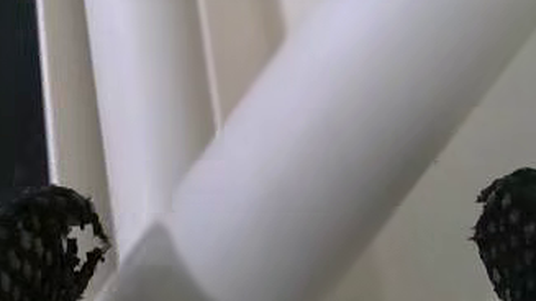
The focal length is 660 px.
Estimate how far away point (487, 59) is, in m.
0.10
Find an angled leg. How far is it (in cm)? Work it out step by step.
Position in the image: (389, 58)
Endpoints: (239, 105), (387, 219)
Size in pixels = √((387 − 239)² + (219 − 105)²) = 187 px
Real size ≈ 3.0 cm
Depth = focal length × real size ÷ size in pixels = 660 × 3.0 ÷ 187 = 10.6 cm
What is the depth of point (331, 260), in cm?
10.1
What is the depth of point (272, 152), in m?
0.10
